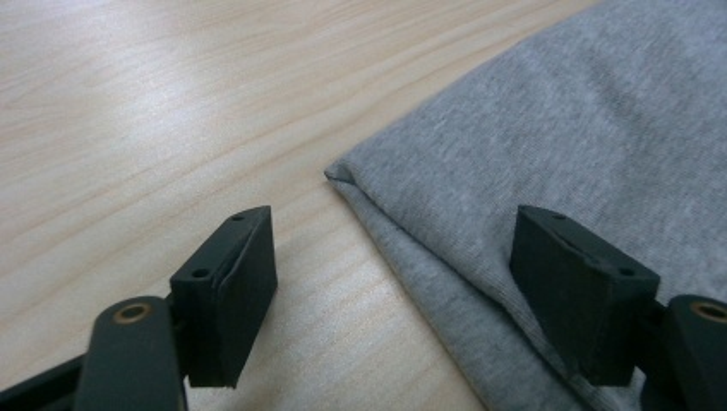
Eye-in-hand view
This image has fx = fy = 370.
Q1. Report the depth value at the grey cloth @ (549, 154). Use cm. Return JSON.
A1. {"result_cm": 12.5}

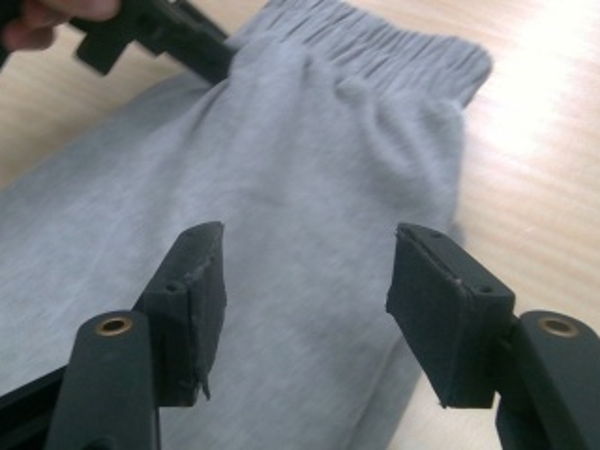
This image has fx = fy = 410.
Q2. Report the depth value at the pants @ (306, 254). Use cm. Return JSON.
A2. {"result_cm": 17.1}

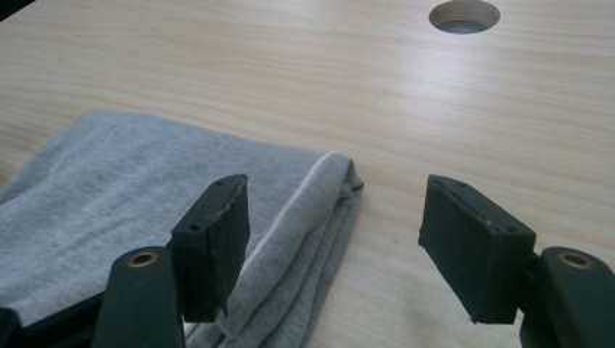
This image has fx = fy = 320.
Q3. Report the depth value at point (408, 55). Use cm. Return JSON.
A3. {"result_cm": 22.6}

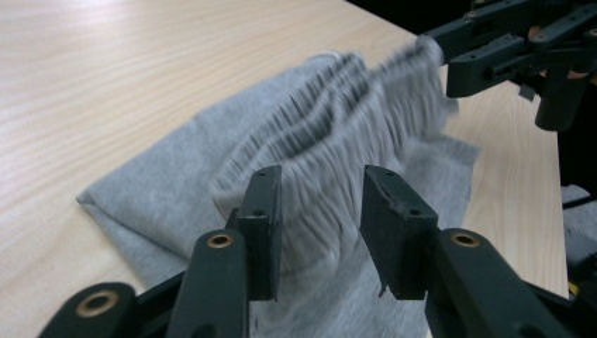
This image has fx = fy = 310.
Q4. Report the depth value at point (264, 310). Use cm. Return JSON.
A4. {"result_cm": 13.2}

